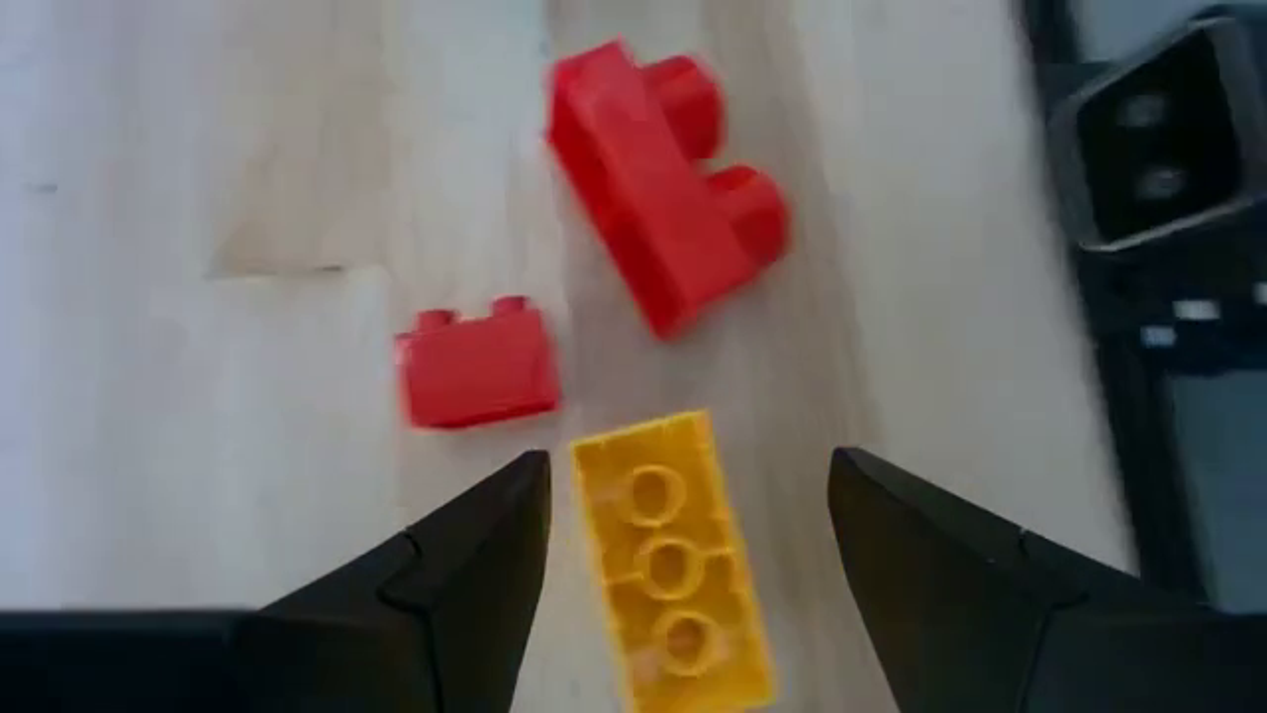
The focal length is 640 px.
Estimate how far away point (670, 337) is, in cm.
16.6
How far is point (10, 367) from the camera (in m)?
0.152
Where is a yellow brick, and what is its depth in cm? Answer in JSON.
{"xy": [670, 575], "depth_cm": 13.8}
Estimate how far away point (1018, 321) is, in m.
0.175
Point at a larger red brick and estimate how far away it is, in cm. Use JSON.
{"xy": [664, 189], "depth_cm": 14.0}
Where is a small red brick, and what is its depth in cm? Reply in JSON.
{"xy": [476, 367], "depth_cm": 13.1}
